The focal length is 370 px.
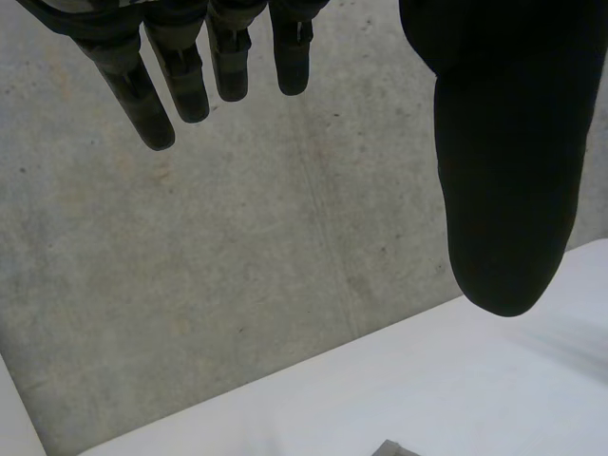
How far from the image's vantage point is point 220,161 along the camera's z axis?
2.117ft

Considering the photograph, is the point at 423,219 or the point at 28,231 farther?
the point at 423,219

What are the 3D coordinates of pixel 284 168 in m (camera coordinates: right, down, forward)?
(-0.037, -0.113, 0.675)

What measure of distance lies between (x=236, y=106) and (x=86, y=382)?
1.748 feet

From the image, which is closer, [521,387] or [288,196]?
[521,387]

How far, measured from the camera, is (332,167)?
2.288 ft

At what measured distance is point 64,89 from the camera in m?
0.58

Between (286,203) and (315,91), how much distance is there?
211mm

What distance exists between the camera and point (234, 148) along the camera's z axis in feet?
2.13

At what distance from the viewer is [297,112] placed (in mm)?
671

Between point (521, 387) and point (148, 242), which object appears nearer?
point (521, 387)

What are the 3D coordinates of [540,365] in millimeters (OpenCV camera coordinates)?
(319, 182, 502)

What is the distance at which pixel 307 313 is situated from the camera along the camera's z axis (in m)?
0.71

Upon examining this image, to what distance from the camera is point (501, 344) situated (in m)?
0.57

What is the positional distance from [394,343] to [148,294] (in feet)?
1.46

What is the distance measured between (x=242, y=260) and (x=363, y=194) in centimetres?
26.0

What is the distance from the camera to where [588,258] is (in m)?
0.79

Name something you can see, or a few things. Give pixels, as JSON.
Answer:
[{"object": "towel", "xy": [394, 448]}]
